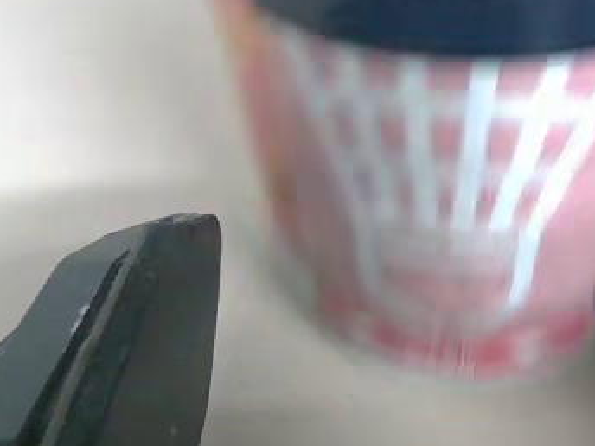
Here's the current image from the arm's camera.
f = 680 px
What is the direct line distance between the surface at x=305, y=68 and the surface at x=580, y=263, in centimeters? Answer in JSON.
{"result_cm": 4.0}
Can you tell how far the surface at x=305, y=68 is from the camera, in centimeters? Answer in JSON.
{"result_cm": 6.6}
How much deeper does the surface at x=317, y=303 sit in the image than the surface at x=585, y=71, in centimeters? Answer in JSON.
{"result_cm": 4.3}
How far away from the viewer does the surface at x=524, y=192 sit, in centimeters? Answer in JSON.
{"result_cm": 6.6}
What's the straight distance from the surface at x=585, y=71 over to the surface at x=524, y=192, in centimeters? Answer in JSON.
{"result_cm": 1.4}
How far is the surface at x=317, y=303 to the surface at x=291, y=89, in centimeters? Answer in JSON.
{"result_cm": 4.1}
